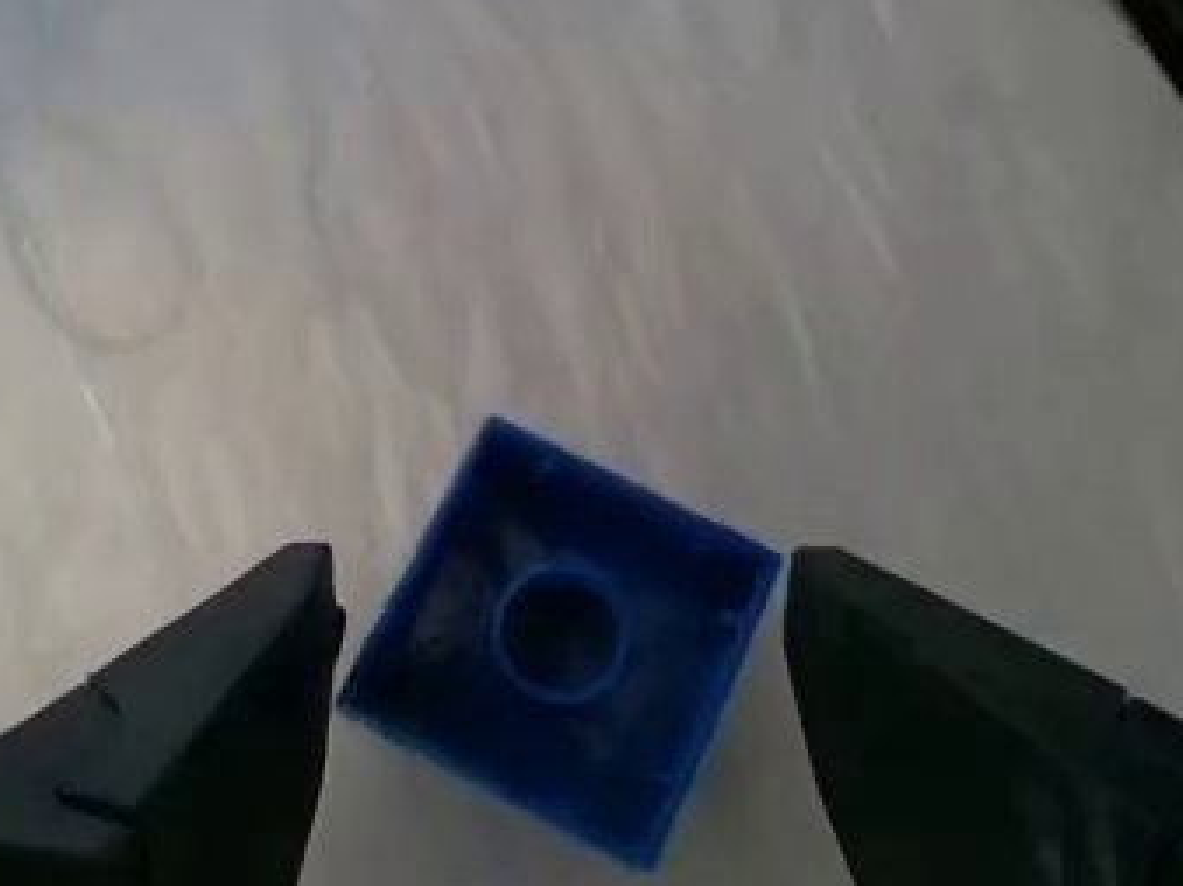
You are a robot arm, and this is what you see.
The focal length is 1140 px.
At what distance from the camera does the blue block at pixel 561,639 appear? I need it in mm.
The camera is 112 mm from the blue block at pixel 561,639.

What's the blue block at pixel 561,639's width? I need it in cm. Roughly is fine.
Roughly 3 cm.

